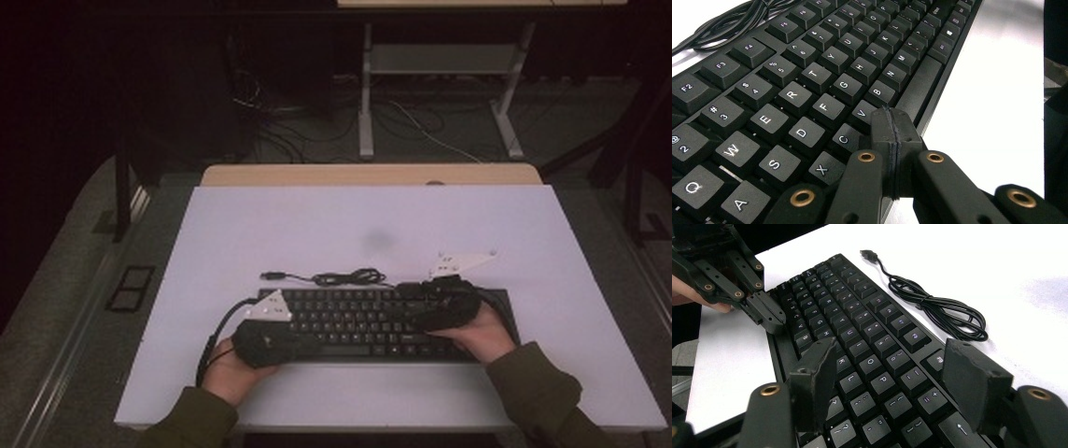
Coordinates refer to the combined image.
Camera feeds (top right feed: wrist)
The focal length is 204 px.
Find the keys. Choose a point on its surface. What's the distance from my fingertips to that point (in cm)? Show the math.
Where the fingertips would meet: pixel (887, 125), depth: about 11.4 cm
Keys: pixel (812, 79), depth: about 11.8 cm
Ahead = object depth - fingertip depth = 11.8 - 11.4 = 0.4 cm
Right of the fingertips: about -4.3 cm
Down from the fingertips: about -2.6 cm
Distance = sqrt(ahead^2 + right^2 + down^2) = sqrt(0.4^2 + (-4.3)^2 + (-2.6)^2) = 5.0 cm
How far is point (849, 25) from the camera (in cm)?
15.4
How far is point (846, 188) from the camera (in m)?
0.06
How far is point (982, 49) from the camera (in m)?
0.20
